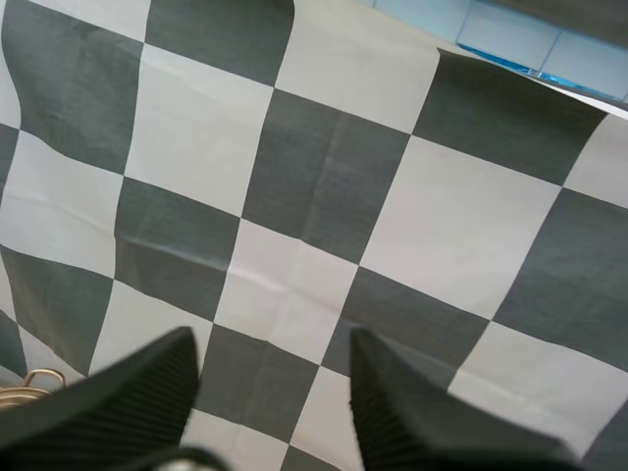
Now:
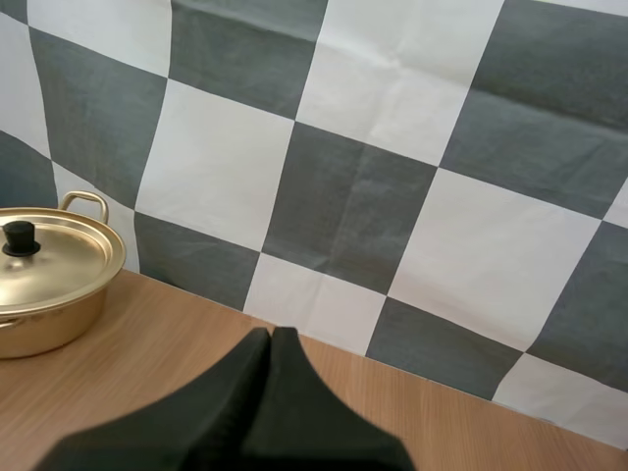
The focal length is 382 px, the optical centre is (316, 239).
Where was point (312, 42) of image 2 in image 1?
[223, 271]
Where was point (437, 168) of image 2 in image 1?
[319, 366]
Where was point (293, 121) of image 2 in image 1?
[212, 322]
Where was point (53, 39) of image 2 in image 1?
[19, 250]
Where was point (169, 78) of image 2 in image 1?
[114, 279]
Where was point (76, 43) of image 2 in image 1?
[38, 253]
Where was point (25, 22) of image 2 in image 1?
out of view
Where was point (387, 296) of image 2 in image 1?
[289, 445]
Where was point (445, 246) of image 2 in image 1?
[329, 417]
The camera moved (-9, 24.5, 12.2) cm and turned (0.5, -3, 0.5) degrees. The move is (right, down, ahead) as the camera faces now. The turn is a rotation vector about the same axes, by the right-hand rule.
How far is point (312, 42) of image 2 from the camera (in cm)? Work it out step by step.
Same point in image 1: (223, 271)
Lens distortion: small
Without the rotation = (223, 271) rotated by (-0.5, 3, -0.5) degrees = (244, 275)
Disparity in y = 275 - 42 = 233 px
Pixels from centre = 275 - 239 = 36 px
Depth = (focal length × move down - pixels from centre × move ahead) / disparity = (382 × 24.5 - 36 × 12.2) / 233 = (9359 - 439.2) / 233 = 8919.8 / 233 = 38.3 cm
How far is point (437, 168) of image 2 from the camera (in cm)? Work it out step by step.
Same point in image 1: (319, 366)
Lens distortion: small
Without the rotation = (319, 366) rotated by (-0.5, 3, -0.5) degrees = (340, 370)
Disparity in y = 370 - 168 = 202 px
Pixels from centre = 370 - 239 = 131 px
Depth = (focal length × move down - pixels from centre × move ahead) / disparity = (382 × 24.5 - 131 × 12.2) / 202 = (9359 - 1598.2) / 202 = 7760.8 / 202 = 38.4 cm
